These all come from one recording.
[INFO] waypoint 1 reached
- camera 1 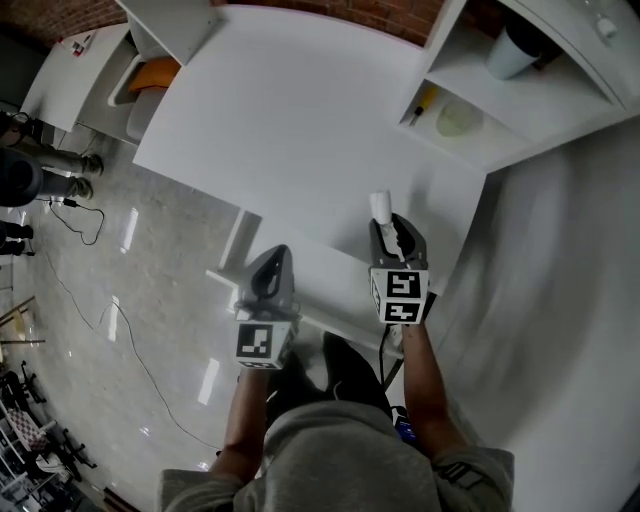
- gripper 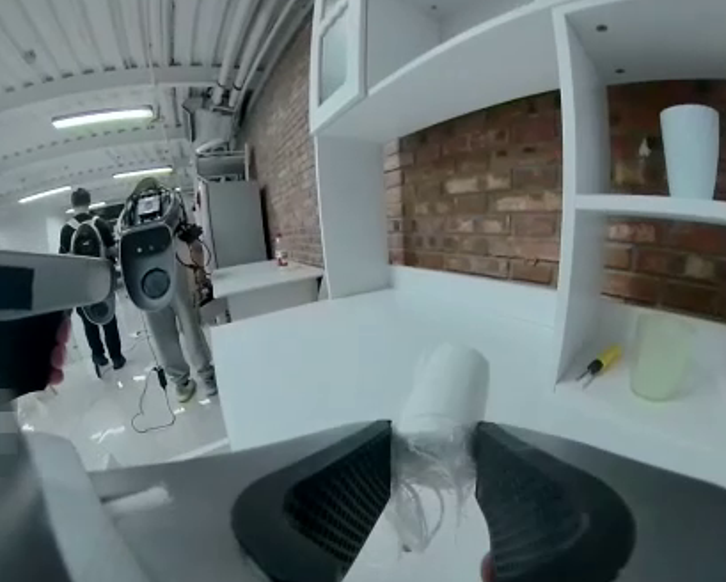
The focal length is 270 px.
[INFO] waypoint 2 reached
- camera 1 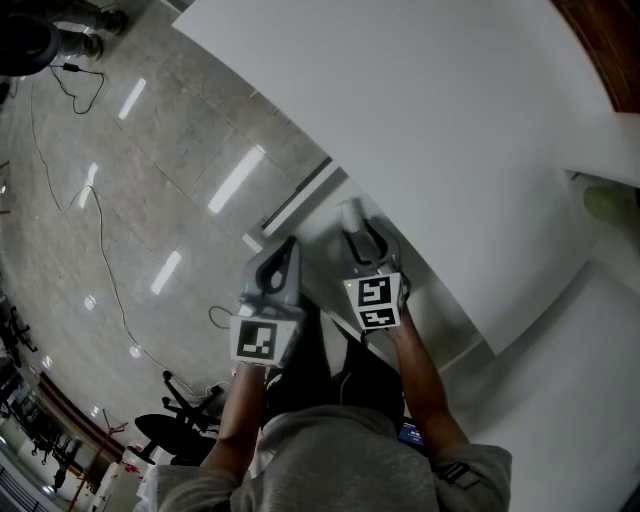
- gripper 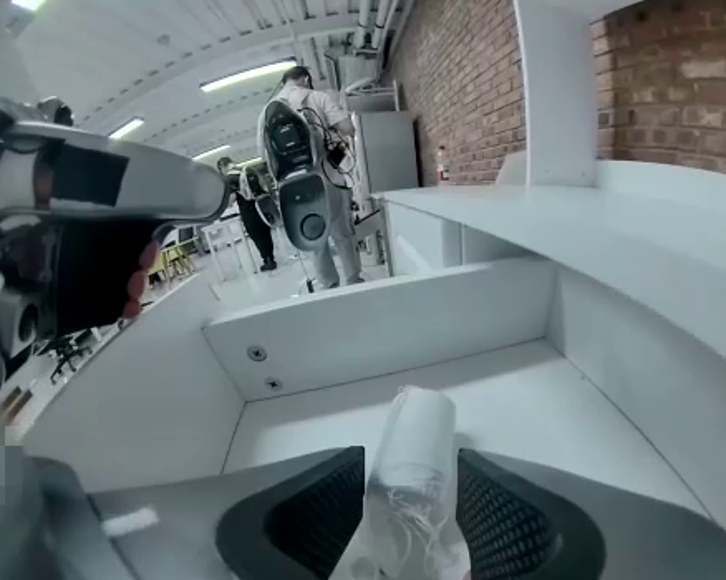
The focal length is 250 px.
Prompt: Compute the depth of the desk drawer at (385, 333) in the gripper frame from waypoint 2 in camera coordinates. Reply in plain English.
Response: I'd say 18.6 centimeters.

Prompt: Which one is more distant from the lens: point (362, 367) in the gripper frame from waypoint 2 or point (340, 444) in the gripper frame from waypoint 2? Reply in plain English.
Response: Point (362, 367) in the gripper frame from waypoint 2 is further away.

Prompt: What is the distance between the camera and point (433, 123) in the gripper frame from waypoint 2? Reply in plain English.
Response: Around 191.2 centimeters.

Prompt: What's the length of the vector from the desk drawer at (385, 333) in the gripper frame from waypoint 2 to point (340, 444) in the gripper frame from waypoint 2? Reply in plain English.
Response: Around 8.6 centimeters.

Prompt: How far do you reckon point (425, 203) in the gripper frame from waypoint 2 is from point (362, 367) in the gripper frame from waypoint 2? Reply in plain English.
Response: That's roughly 15.6 centimeters.

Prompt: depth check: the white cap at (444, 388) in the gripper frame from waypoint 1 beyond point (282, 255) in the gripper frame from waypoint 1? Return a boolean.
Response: False

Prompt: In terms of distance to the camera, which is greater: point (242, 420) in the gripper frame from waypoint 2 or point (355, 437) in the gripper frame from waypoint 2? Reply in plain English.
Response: Point (242, 420) in the gripper frame from waypoint 2 lies farther out.

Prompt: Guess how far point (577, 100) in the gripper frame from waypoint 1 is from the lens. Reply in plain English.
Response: About 20.1 centimeters from the camera.

